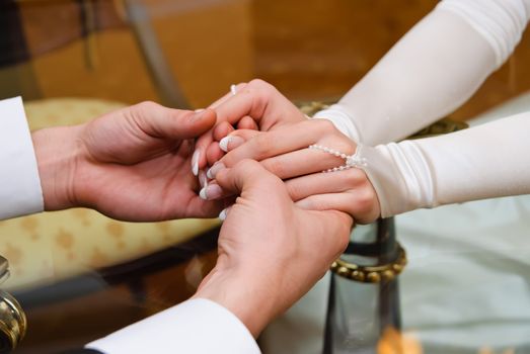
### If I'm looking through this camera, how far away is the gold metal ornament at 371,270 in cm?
102.7

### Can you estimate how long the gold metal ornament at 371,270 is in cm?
7.0

